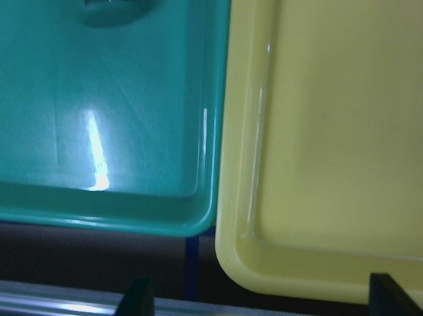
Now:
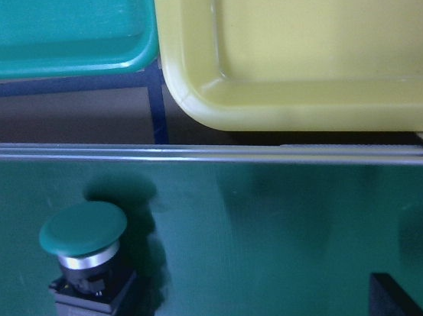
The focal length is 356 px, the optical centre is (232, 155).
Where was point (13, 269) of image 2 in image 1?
out of view
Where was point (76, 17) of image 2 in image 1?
[130, 174]
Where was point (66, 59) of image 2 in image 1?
[122, 218]
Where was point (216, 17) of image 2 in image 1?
[256, 194]
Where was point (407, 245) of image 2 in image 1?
out of view
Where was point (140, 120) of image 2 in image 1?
[173, 261]
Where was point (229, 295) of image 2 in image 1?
out of view
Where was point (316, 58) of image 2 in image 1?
[333, 234]
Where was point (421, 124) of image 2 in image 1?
hidden
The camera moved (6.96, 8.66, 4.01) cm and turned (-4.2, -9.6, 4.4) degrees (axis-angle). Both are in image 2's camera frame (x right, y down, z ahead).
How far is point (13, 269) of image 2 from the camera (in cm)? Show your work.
Match in image 1: out of view, so can't triangulate
Depth: about 21.1 cm
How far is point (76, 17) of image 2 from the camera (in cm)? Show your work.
Match in image 1: (130, 174)
Lens distortion: small
Without the rotation = (130, 174) rotated by (4.2, 9.6, -4.4) degrees = (193, 153)
Disparity in y = 153 - 17 = 136 px
Pixels from centre = 153 - 155 = -2 px
Depth = (focal length * move down - pixels from centre * move ahead) / disparity = (356 * 8.66 - (-2) * 4.01) / 136 = (3082.96 - (-8.02)) / 136 = 3090.98 / 136 = 22.7 cm
